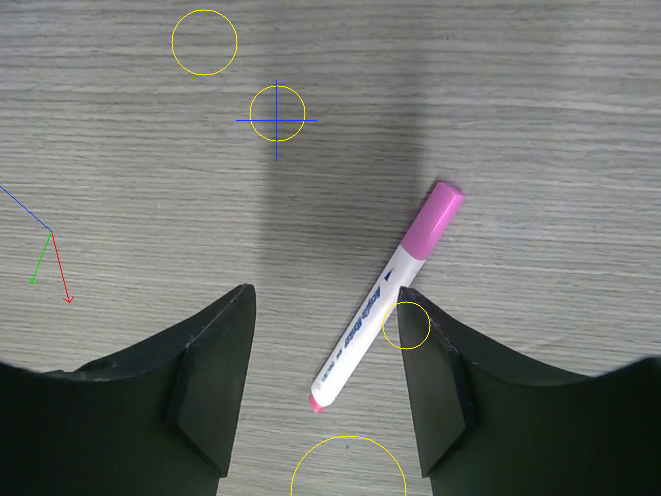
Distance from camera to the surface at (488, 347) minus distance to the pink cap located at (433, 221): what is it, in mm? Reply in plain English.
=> That's about -67 mm.
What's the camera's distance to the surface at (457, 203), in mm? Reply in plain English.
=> Estimated at 154 mm.
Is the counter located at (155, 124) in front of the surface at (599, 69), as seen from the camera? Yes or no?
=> No.
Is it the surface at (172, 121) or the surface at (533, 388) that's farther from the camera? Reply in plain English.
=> The surface at (172, 121).
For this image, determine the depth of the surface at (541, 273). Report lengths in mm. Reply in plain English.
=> It's about 169 mm away.
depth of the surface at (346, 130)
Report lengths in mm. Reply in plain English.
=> It's about 158 mm away.
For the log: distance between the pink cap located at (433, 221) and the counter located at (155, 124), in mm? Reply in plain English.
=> Close to 120 mm.
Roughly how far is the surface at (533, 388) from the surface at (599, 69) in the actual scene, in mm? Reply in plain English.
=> 140 mm
